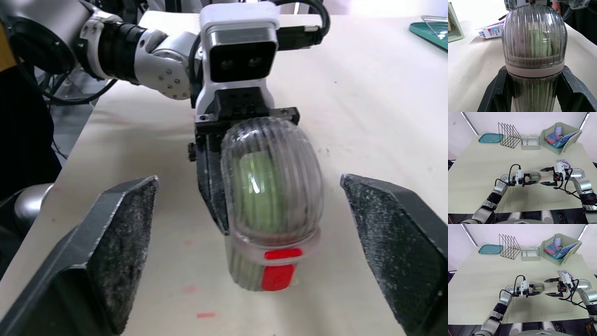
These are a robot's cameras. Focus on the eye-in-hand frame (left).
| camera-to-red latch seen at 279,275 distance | 146 millimetres |
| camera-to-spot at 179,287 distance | 179 millimetres |
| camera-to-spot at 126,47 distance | 255 millimetres |
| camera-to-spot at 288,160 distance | 122 millimetres |
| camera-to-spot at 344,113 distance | 366 millimetres |
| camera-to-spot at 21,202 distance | 348 millimetres |
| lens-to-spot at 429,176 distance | 278 millimetres |
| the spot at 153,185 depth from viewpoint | 100 millimetres |
